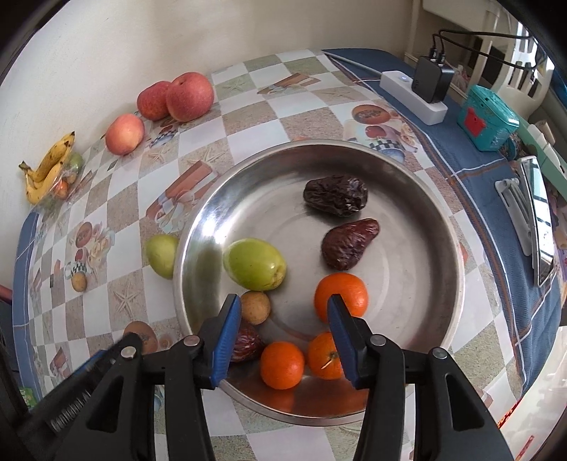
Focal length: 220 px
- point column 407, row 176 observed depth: 16 centimetres
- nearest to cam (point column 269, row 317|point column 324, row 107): point column 269, row 317
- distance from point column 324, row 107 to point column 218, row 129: 14 centimetres
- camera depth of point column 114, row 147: 24 centimetres
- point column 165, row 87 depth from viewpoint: 25 centimetres
